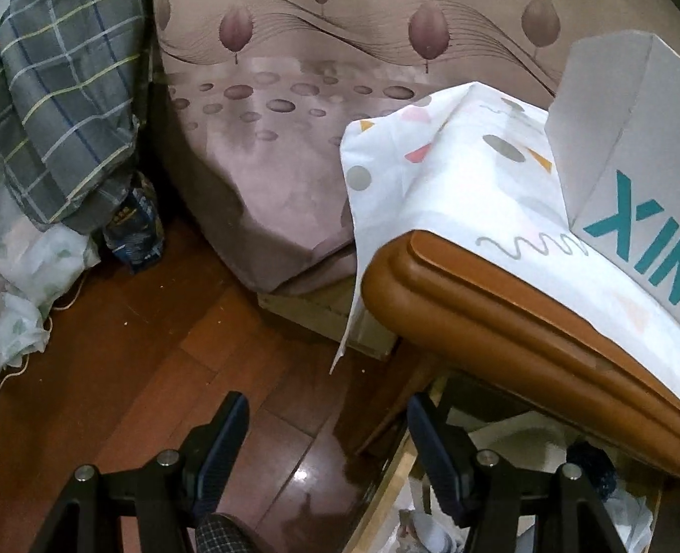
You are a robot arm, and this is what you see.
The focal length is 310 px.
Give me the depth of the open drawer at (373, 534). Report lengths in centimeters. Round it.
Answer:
Its depth is about 16cm.
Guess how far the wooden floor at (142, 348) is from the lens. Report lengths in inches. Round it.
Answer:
Somewhere near 23in.
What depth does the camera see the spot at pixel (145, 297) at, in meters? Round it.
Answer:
The camera is 0.67m from the spot at pixel (145, 297).
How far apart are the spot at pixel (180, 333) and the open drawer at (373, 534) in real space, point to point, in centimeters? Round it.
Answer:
approx 60cm
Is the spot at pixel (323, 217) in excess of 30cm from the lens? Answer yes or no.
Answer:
yes
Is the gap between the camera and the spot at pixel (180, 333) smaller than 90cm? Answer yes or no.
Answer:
yes
